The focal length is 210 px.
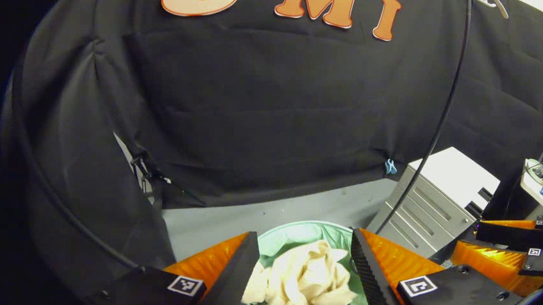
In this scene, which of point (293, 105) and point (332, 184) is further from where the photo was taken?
point (332, 184)

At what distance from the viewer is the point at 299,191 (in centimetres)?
109.8

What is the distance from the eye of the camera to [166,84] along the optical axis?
2.094ft

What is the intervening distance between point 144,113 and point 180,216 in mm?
605

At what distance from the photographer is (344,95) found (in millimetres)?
796

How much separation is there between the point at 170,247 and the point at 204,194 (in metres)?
0.365

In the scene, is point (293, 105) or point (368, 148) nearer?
point (293, 105)

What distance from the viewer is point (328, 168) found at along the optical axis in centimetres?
105.0

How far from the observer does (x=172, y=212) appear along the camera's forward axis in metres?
0.969

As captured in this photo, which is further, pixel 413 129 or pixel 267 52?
pixel 413 129

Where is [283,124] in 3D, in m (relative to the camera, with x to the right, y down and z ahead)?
(0.046, -0.130, 0.834)

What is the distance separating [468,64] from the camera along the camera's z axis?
543mm

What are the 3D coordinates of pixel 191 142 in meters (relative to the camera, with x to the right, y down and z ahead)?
(-0.334, -0.043, 0.805)

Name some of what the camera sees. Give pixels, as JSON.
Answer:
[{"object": "cloth", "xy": [306, 289]}, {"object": "hamper", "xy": [286, 238]}]

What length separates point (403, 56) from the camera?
27.69 inches

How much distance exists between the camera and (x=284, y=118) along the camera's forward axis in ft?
2.684

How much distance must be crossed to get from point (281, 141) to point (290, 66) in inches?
14.25

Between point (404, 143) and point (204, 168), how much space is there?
1124 mm
